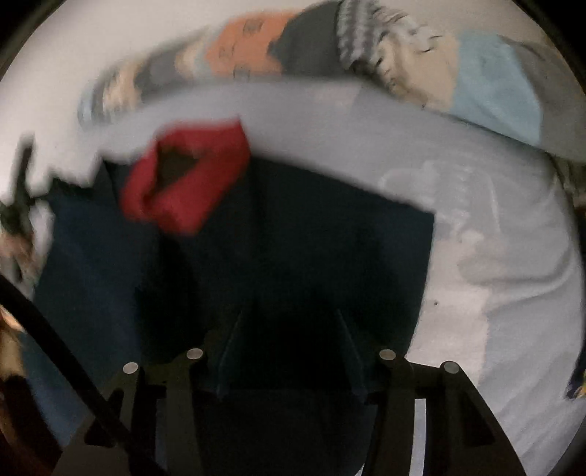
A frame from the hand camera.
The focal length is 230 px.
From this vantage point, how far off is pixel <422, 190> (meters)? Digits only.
0.168
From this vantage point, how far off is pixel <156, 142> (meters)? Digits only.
0.245
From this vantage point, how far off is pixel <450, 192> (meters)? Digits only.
0.162
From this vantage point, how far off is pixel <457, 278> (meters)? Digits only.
0.133
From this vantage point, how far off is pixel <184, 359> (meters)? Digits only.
0.073
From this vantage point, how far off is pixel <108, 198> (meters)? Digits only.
0.230
